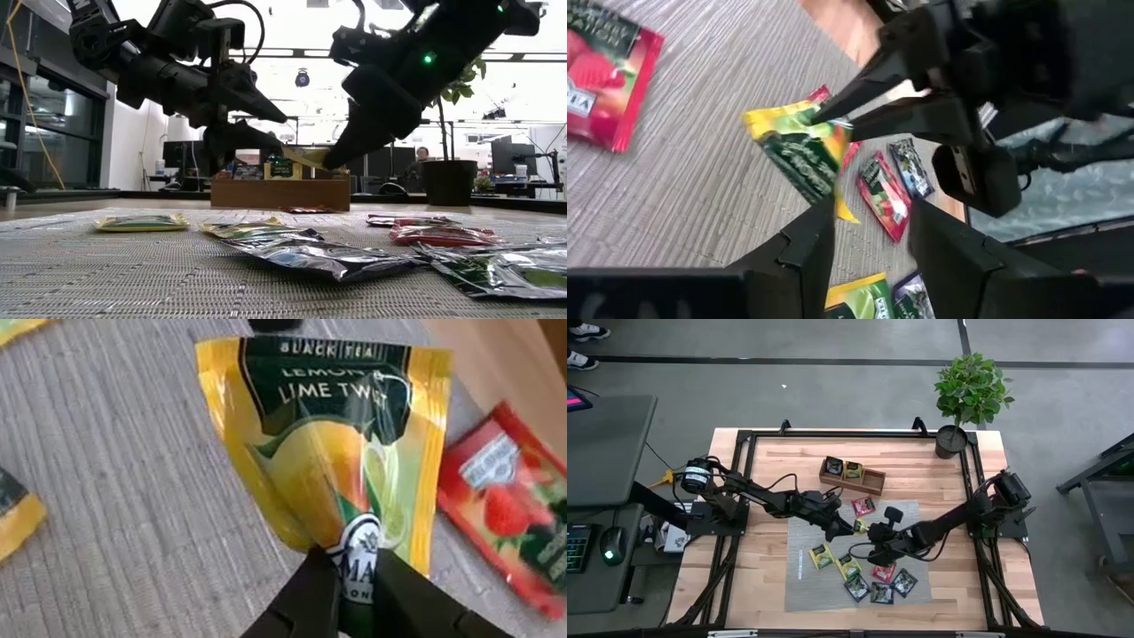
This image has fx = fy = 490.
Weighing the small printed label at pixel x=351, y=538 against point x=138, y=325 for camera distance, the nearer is the small printed label at pixel x=351, y=538.
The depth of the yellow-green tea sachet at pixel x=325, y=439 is 9.9 cm.
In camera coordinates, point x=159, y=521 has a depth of 16.3 cm.
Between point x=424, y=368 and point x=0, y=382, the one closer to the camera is point x=424, y=368.
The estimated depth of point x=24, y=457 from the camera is 16.4 cm.
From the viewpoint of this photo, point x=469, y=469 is 19.3 cm away.
